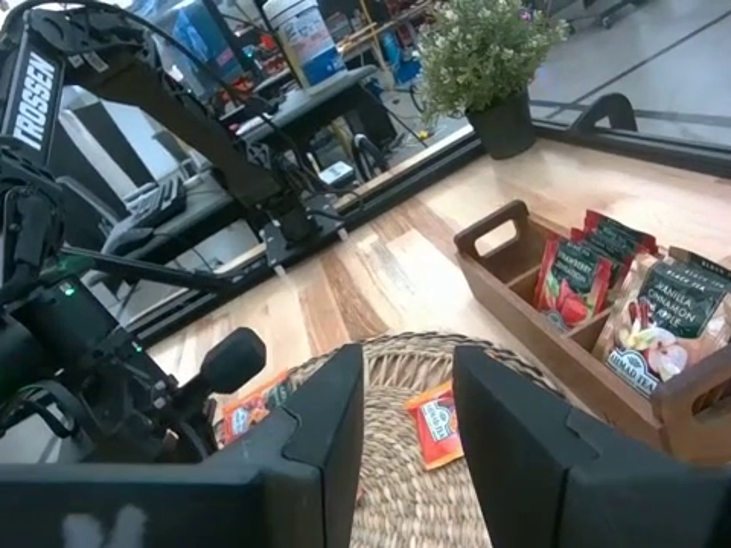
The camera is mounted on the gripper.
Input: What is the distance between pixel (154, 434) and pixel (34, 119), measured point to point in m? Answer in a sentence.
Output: I'd say 0.24 m.
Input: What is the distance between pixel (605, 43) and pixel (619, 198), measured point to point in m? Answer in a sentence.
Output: I'd say 3.88 m.
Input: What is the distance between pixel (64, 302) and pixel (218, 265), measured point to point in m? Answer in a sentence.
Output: I'd say 0.55 m.
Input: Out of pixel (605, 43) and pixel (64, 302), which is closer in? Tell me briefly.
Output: Closer: pixel (64, 302)
